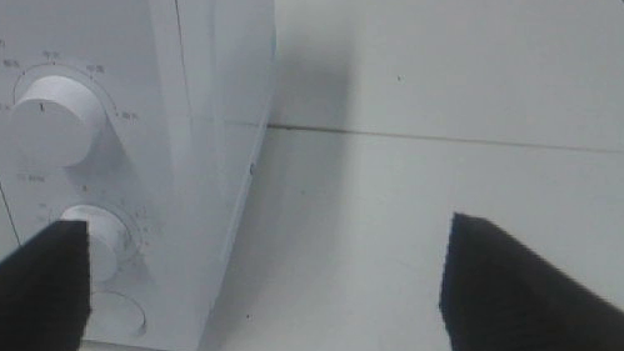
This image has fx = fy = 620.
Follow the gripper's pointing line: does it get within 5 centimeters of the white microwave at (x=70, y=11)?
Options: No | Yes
No
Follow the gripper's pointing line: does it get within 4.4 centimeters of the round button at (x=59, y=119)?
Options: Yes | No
No
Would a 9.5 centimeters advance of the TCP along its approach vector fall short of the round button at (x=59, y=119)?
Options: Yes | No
Yes
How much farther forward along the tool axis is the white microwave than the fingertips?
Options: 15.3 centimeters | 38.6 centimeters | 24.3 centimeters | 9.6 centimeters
15.3 centimeters
